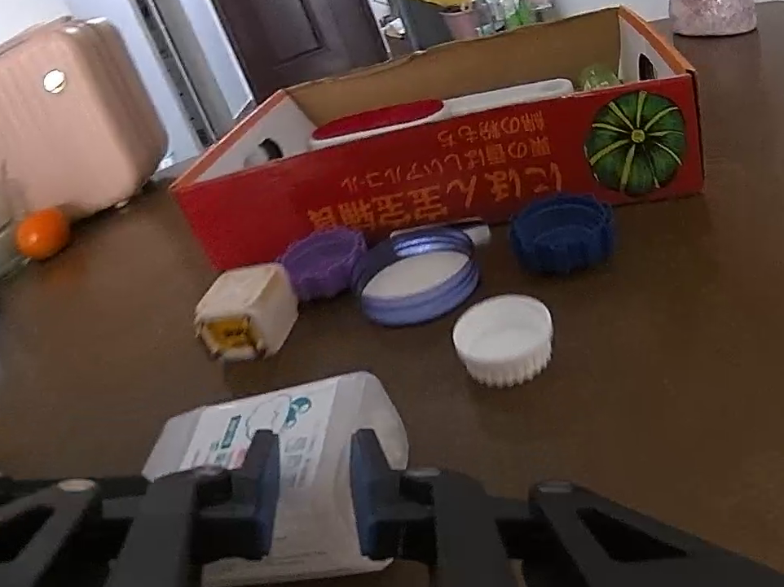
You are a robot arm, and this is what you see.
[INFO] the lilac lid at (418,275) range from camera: 31.4 centimetres
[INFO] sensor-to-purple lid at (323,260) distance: 34.2 centimetres
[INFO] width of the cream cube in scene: 5.7 centimetres
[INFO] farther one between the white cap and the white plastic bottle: The white cap
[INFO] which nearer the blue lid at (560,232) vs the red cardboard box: The blue lid
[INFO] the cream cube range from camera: 30.5 centimetres
